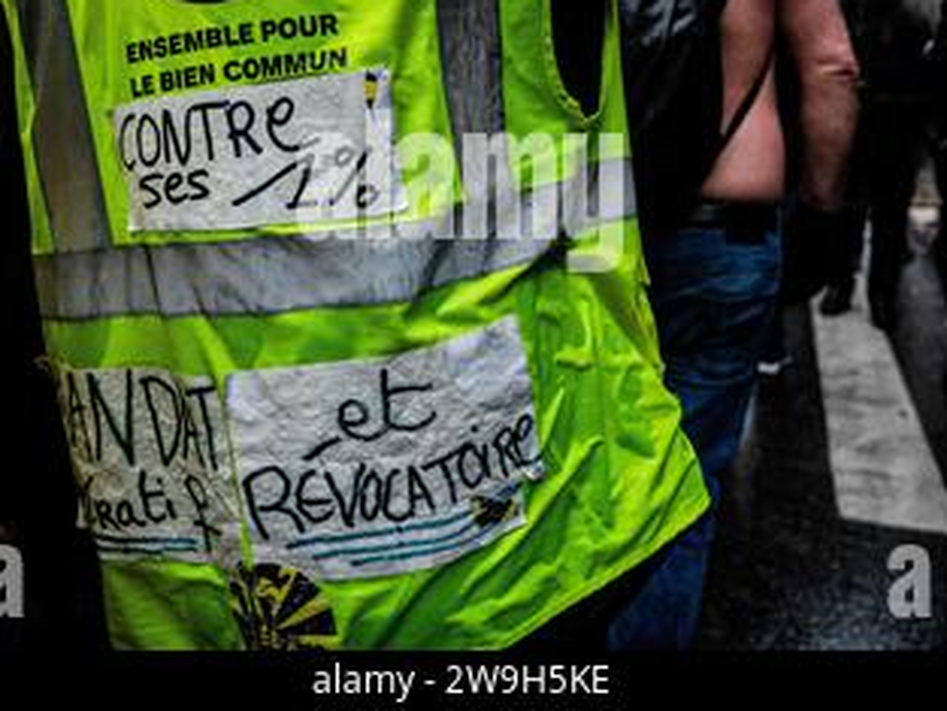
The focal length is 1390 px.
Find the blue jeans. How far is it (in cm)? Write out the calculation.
Location: (712, 400)
Endpoints: (664, 648), (727, 231)
Size in pixels = √((727 - 664)² + (648 - 231)²) = 422 px
Actual size ≈ 81.8 cm
Depth = focal length · actual size / size in pixels = 1390 · 81.8 / 422 = 269.4 cm
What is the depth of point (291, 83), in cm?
174.4
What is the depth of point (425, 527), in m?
1.75
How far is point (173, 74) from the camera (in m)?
1.79
